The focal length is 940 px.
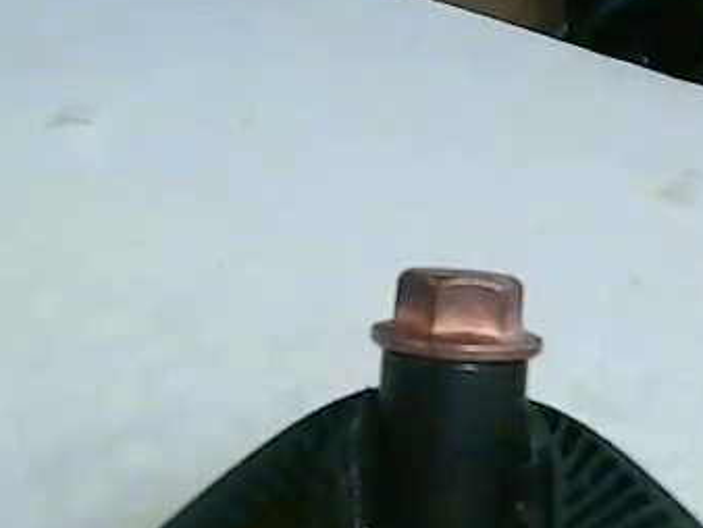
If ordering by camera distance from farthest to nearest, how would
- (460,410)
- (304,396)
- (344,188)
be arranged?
(344,188), (304,396), (460,410)

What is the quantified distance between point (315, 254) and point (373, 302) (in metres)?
0.032

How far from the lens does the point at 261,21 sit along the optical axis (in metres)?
0.474

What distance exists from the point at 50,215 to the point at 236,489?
0.841ft

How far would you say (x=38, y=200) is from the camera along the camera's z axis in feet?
1.171

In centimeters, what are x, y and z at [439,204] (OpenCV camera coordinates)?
(3.3, -2.2, 35.4)

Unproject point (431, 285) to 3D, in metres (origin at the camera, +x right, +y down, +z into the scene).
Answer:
(0.011, 0.003, 0.124)

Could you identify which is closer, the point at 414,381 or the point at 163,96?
the point at 414,381

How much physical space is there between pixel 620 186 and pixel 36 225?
21.6cm

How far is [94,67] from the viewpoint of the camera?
1.426 ft

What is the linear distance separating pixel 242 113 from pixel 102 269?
0.358ft

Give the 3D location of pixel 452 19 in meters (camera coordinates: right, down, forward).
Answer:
(0.052, -0.125, 0.480)

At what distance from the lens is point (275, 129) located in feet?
1.297

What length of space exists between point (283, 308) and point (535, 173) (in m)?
0.124

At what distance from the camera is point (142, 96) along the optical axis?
0.416 meters

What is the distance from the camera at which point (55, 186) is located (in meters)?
0.364

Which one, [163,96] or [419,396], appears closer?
[419,396]

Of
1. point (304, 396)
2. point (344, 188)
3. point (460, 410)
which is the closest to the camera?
point (460, 410)

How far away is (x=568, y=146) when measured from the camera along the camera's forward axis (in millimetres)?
387

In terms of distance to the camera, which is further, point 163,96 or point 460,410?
point 163,96

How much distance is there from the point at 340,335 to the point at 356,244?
0.048 meters

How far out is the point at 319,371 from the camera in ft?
0.944

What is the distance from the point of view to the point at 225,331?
0.991ft
